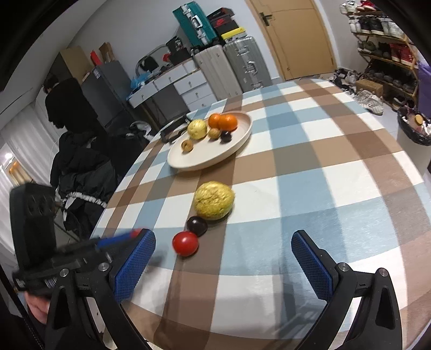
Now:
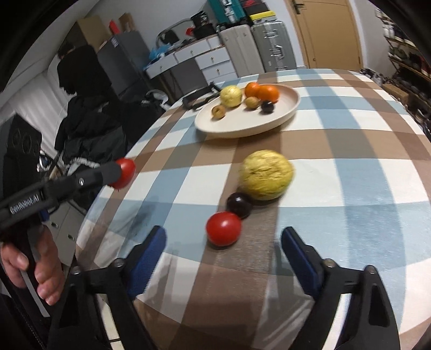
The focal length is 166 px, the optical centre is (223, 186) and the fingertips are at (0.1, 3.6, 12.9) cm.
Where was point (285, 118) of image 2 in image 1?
[238, 145]
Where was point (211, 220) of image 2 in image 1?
[175, 238]
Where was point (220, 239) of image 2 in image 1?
[182, 251]
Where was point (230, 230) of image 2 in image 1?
[188, 244]
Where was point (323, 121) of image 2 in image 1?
[274, 141]
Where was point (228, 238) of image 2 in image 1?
[188, 250]
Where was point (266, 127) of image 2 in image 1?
[222, 157]
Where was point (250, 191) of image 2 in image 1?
[200, 215]
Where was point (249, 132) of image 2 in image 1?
[208, 163]
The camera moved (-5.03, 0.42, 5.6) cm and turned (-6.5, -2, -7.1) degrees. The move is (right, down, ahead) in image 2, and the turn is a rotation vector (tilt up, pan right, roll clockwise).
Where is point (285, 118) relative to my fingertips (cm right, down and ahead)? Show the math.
Same point in image 1: (238, 145)
Lens distortion: too large to triangulate
Estimated depth ~ 23.0 cm
Right of the camera ~ 9.5 cm
Down from the camera ~ -10.6 cm
Offset = (right, down, depth) - fingertips = (9.5, -10.6, 23.0) - (0.1, 3.6, 12.9) = (9.4, -14.2, 10.1) cm
Is that point where the fingertips would close? no
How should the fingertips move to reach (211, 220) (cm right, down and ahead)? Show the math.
Same point in image 1: (175, 238)
Lens distortion: too large to triangulate
Estimated depth ~ 14.9 cm
Right of the camera = (x - centre x) * depth / focal length = (211 - 223) * 14.9 / 166 = -1.1 cm
Down from the camera = (y - centre y) * depth / focal length = (220 - 186) * 14.9 / 166 = 3.1 cm
Offset = (right, down, depth) - fingertips = (-1.1, 3.1, 14.9) - (0.1, 3.6, 12.9) = (-1.2, -0.5, 2.0) cm
Is that point where the fingertips would close? no
